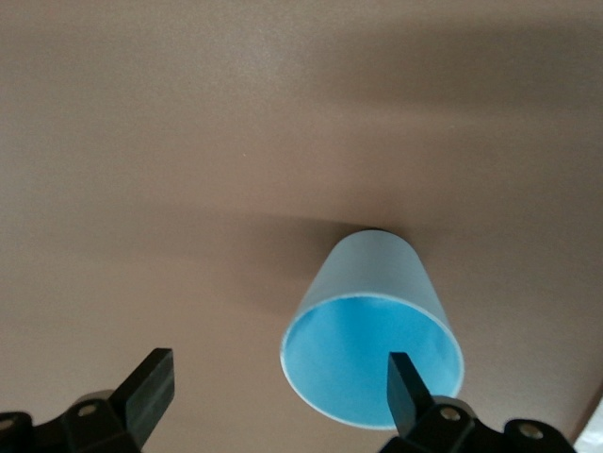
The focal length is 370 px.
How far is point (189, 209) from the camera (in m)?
0.237
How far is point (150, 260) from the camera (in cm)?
26.1
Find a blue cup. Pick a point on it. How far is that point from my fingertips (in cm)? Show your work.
Where the fingertips would meet: at (281, 368), depth ≈ 16.4 cm
Blue cup: at (371, 306), depth ≈ 23.8 cm
Forward = object depth − fingertip depth = 23.8 − 16.4 = 7.4 cm
Right of the fingertips ≈ 5.4 cm
Down from the fingertips ≈ -1.3 cm
Distance = √(forward² + right² + down²) = √(7.4² + 5.4² + (-1.3)²) = 9.3 cm
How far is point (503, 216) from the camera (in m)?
0.200
